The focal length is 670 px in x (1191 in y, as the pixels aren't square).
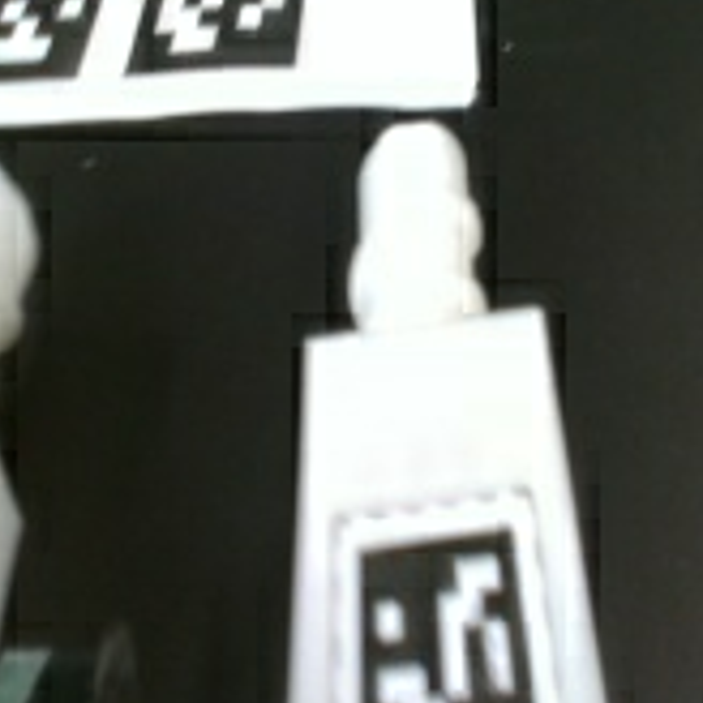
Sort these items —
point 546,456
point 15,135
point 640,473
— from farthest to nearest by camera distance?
point 15,135 → point 640,473 → point 546,456

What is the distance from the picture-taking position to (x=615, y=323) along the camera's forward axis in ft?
0.47

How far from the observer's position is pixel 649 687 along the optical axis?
110 millimetres

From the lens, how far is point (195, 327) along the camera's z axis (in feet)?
0.51

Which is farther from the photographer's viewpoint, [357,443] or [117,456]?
[117,456]

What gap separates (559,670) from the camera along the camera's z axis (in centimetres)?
7.6

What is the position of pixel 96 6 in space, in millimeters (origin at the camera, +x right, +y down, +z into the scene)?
(-77, -59, 213)

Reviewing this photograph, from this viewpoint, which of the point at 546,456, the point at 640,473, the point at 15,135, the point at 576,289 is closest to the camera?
the point at 546,456

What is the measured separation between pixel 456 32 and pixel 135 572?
11.9 cm

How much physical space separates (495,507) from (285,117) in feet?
0.37

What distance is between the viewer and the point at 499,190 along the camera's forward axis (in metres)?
0.16

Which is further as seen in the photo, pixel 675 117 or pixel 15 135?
pixel 15 135

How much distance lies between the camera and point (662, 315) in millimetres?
141

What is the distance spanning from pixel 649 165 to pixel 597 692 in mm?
108

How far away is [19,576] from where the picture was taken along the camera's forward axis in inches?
5.25

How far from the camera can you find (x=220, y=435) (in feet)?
0.46

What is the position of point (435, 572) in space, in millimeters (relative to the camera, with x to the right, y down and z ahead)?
(10, 15, 83)

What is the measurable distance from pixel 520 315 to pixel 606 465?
0.04 m

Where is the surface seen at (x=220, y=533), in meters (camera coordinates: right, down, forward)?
(-0.025, 0.020, 0.132)

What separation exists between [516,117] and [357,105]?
0.04 m

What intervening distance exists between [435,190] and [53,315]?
93mm

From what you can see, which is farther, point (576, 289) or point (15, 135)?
point (15, 135)

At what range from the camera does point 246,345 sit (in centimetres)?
15.1
